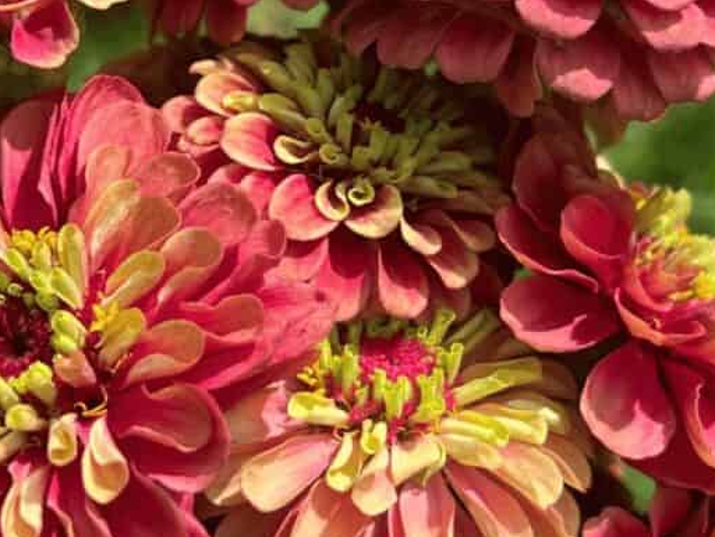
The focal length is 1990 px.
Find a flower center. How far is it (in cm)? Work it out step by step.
Location: (367, 126)
Edges: (236, 57), (495, 177)
Size in the image = sqrt((495 - 236)^2 + (177 - 57)^2) = 285 px
Real size: about 4.1 cm
Depth = focal length * real size / size in the image = 1990 * 4.1 / 285 = 28.6 cm
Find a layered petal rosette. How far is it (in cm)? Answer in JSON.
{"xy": [24, 416], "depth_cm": 25.9}
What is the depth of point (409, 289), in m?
0.271
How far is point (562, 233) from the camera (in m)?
0.270
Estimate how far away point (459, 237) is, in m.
0.276
